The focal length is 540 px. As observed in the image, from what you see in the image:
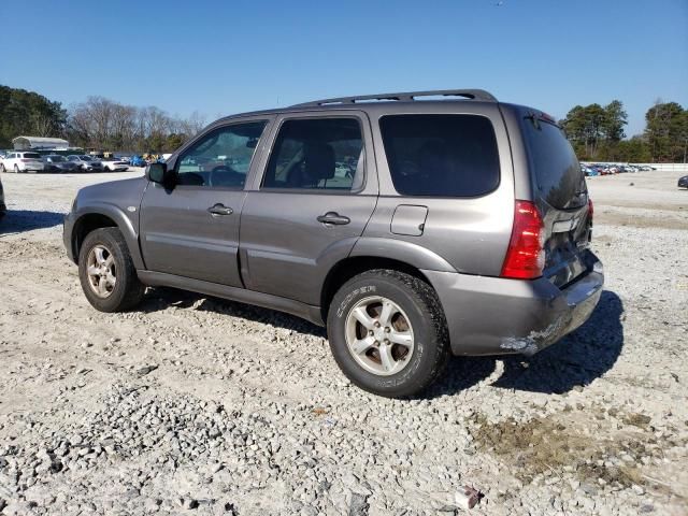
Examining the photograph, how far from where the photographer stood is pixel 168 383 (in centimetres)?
362

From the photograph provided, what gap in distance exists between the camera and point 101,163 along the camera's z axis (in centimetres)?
4594

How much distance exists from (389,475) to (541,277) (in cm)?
137

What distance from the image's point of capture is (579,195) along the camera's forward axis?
375 centimetres

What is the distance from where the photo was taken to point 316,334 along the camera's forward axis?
4.61 metres

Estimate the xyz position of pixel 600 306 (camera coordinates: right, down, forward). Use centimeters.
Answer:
(261, 50, 548)

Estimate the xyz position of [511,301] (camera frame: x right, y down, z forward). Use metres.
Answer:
(0.93, 0.24, 2.98)

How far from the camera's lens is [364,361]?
3525mm

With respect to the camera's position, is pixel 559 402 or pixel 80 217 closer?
pixel 559 402

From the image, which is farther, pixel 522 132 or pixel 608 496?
pixel 522 132

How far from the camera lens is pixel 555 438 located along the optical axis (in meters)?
3.06

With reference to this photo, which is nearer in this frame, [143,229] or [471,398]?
[471,398]

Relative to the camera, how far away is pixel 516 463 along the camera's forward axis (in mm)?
2812

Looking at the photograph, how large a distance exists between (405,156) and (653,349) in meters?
2.71

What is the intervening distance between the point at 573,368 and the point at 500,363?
53 centimetres

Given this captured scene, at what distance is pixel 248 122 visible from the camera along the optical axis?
4281 millimetres

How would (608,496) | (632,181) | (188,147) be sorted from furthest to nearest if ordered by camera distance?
(632,181) > (188,147) > (608,496)

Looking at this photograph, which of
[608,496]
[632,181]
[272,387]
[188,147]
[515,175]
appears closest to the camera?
[608,496]

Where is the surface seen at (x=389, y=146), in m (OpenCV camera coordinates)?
(0.30, -0.73, 3.52)

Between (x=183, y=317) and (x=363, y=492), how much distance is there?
2953 mm

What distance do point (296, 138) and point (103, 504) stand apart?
8.76 feet

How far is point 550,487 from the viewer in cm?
262

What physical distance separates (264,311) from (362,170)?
2141 millimetres
